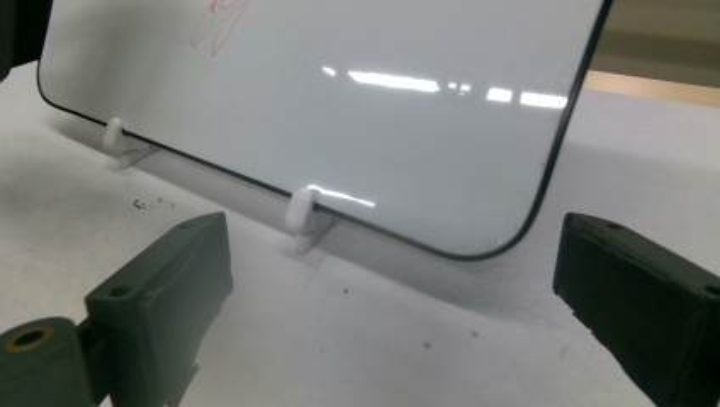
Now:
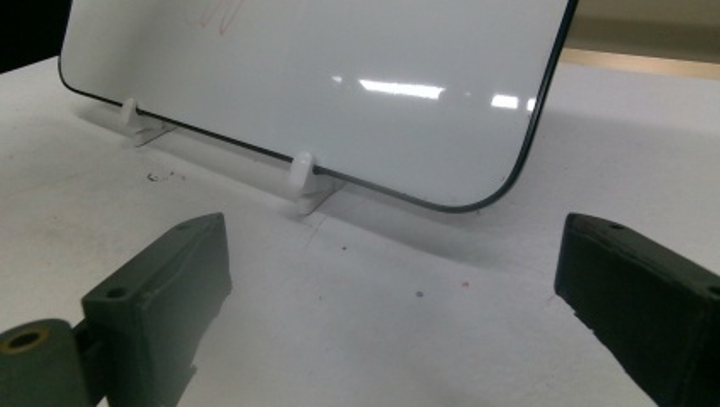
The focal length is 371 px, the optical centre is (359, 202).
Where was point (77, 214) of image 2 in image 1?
[56, 247]
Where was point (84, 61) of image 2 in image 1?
[64, 75]
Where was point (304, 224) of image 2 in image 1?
[303, 262]
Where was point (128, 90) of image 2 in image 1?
[111, 108]
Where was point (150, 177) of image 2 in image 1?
[136, 203]
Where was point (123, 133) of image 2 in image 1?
[106, 152]
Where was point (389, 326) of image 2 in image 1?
[396, 383]
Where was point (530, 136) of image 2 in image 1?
[545, 185]
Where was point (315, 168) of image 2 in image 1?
[314, 206]
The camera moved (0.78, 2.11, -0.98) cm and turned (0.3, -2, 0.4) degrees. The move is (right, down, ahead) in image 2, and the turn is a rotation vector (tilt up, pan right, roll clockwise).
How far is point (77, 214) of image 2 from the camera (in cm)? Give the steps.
Same point in image 1: (56, 247)
Lens distortion: small
Without the rotation = (56, 247) rotated by (-0.3, 2, -0.4) degrees = (77, 250)
Parallax in y = 250 − 214 = 36 px
Pixels from centre = 250 − 202 = 48 px
Depth = (focal length × move down − pixels from centre × move ahead) ÷ parallax = (371 × 2.11 − 48 × (-0.98)) ÷ 36 = (782.81 − (-47.04)) ÷ 36 = 829.85 ÷ 36 = 23.1 cm
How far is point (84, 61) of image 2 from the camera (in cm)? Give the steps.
Same point in image 1: (64, 75)
Lens distortion: small
Without the rotation = (64, 75) rotated by (-0.3, 2, -0.4) degrees = (84, 82)
Parallax in y = 82 − 61 = 21 px
Pixels from centre = 82 − 202 = -120 px
Depth = (focal length × move down − pixels from centre × move ahead) ÷ parallax = (371 × 2.11 − (-120) × (-0.98)) ÷ 21 = (782.81 − 117.6) ÷ 21 = 665.21 ÷ 21 = 31.7 cm
